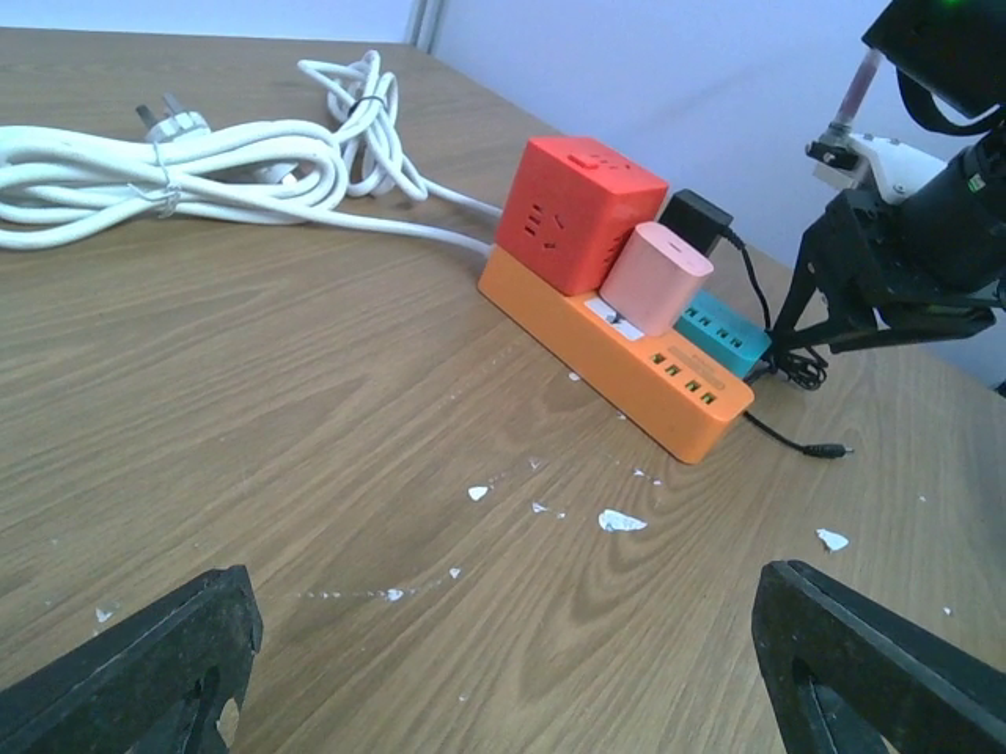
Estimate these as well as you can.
Would it be wrong to deny that the pink adapter at 653,275 is to the right of the white plug, from the camera's perspective? Answer: yes
With col = 1 - int(2 * x / width), which index would the black adapter at 695,215 get, column 1 or column 0? Answer: column 0
Relative to the black adapter at 695,215, is steering to the right a move toward or away from it? Answer: toward
If the image were displayed upside down on a monitor, which of the teal strip at 726,332 or the white plug would a viewer see further down the screen? Answer: the white plug
For someone looking through this camera's viewfinder, is the white plug on their right or left? Answer: left
